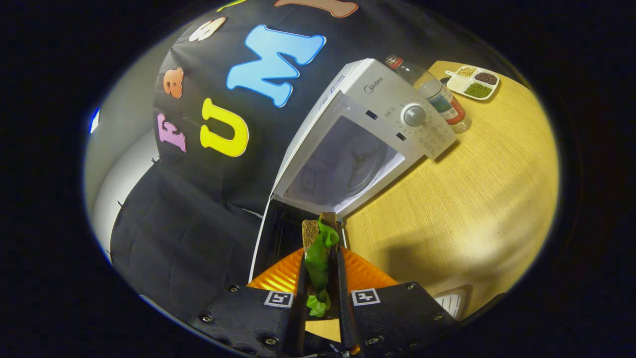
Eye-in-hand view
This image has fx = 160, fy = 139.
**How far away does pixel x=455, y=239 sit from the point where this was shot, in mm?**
176 mm, roughly.

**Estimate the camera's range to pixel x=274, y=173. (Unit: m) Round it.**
Maybe 0.78 m.

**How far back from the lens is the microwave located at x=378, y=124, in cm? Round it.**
Its depth is about 24 cm.

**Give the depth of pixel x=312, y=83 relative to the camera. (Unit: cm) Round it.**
I'd estimate 44 cm.

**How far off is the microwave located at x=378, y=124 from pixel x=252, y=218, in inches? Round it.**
Around 41 in.

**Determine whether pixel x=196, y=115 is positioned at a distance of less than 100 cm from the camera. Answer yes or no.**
Yes.

